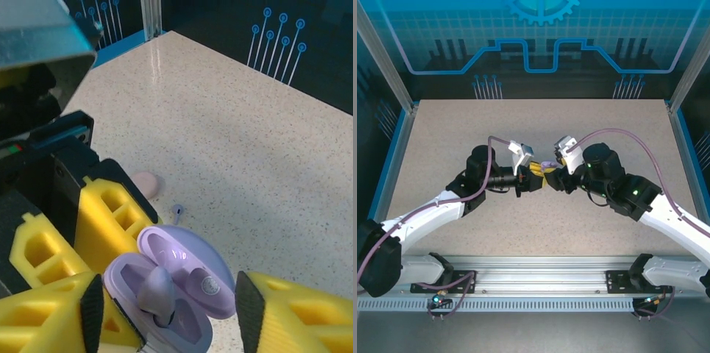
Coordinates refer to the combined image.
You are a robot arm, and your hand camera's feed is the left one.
- Find the distance between the case at [127, 278] and the camera.
- 11.1 cm
- Find the distance between the point at [173, 184] and the camera.
- 47.8 cm
- Find the distance between the point at [198, 209] and the camera.
- 44.8 cm
- Find the distance between the point at [61, 189] and the camera.
- 13.2 cm
